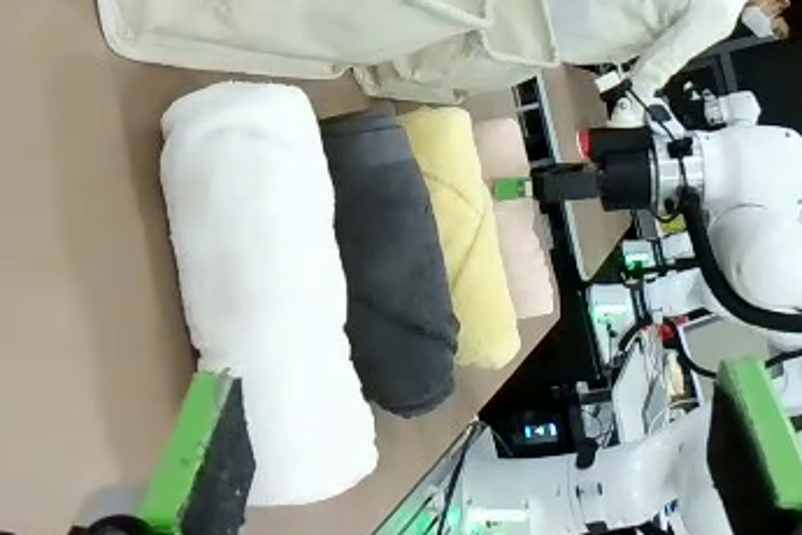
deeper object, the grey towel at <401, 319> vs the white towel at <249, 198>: The grey towel.
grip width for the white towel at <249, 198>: 3.2 inches.
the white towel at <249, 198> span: 8.1 inches.
